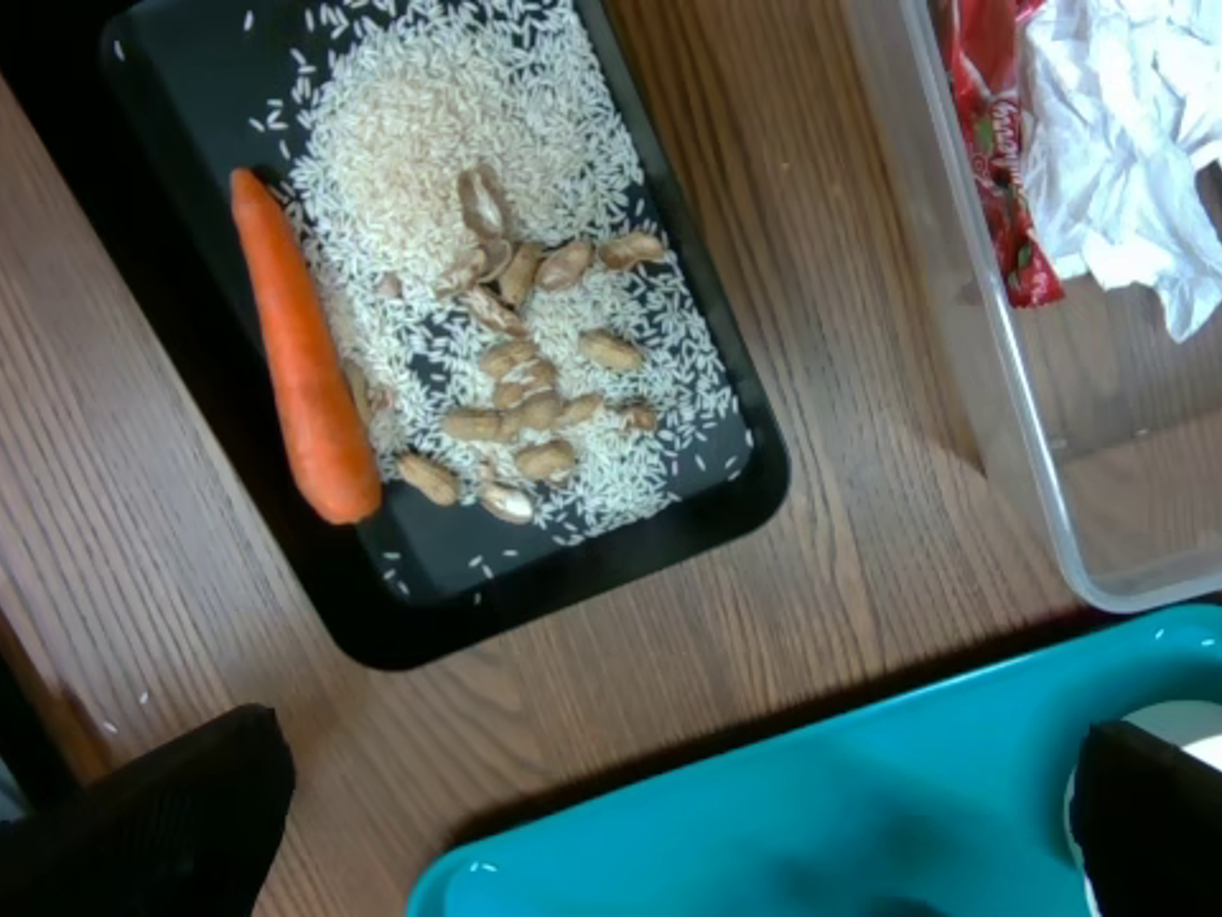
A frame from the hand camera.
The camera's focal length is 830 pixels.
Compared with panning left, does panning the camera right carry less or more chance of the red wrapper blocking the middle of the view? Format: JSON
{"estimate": "more"}

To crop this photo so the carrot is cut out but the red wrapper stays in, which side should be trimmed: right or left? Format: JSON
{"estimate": "left"}

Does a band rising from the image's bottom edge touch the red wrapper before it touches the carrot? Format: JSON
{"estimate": "no"}

